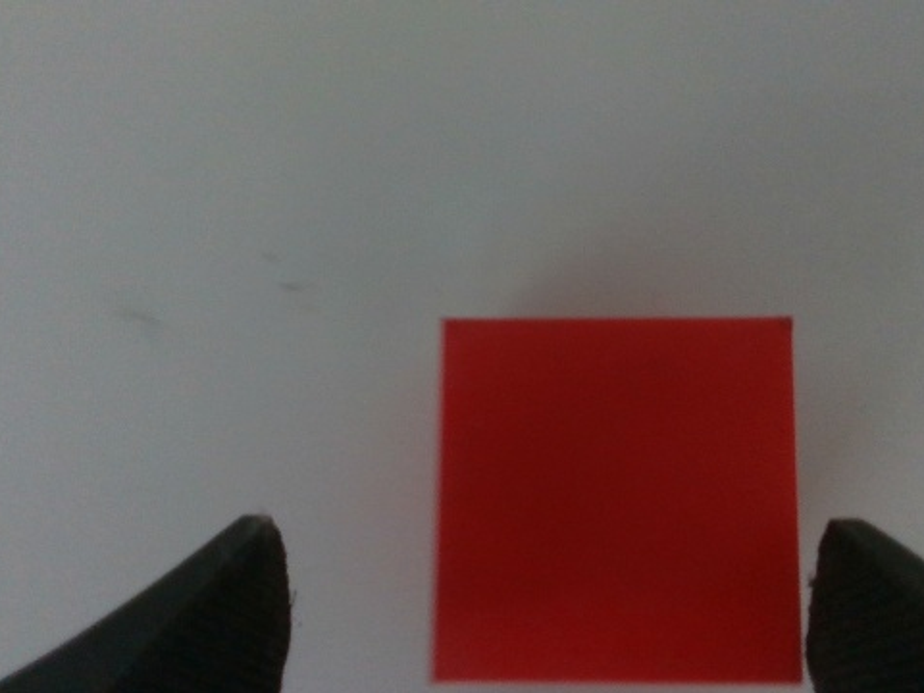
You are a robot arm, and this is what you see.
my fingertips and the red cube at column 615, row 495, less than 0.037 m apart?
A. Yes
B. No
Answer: A. Yes
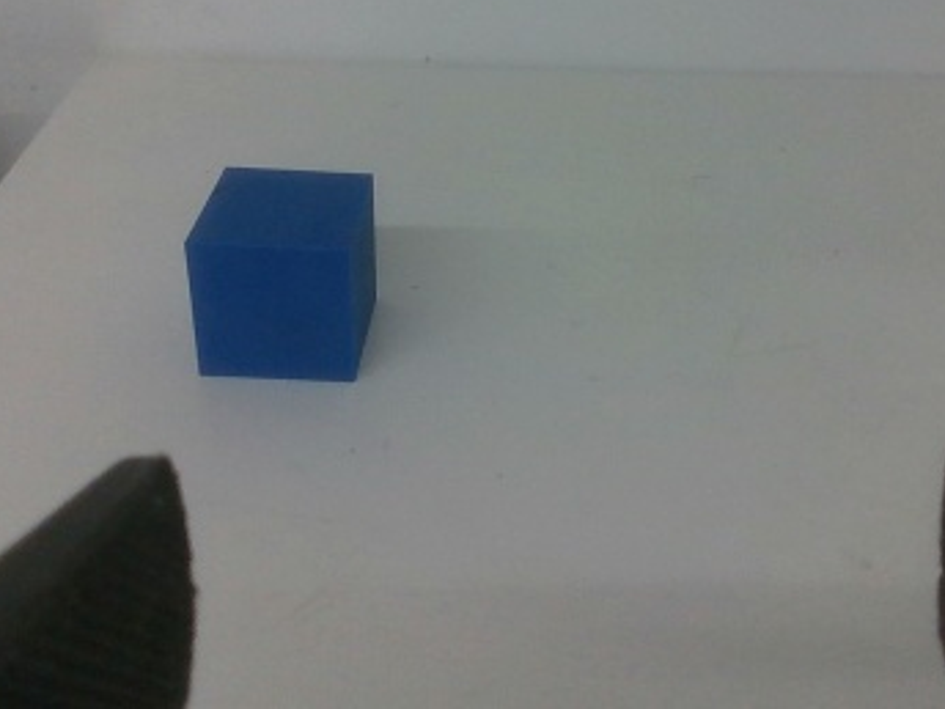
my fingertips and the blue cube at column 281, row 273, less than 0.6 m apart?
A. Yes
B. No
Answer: A. Yes
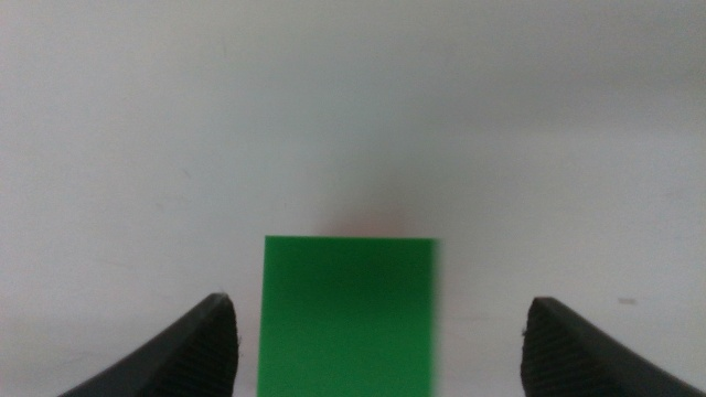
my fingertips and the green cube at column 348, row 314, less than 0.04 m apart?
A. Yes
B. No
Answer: A. Yes
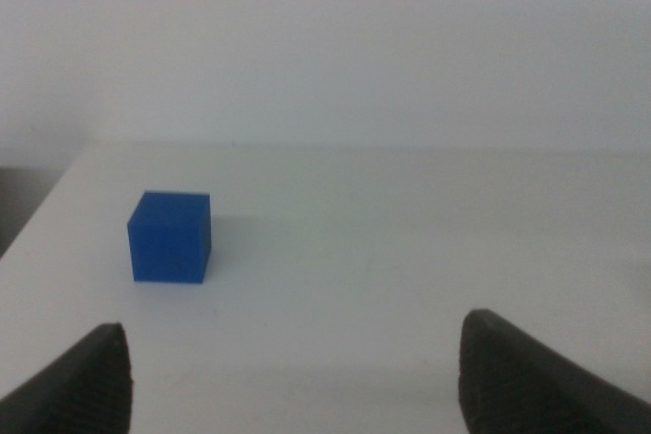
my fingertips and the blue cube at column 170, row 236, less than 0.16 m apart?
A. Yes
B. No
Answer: B. No
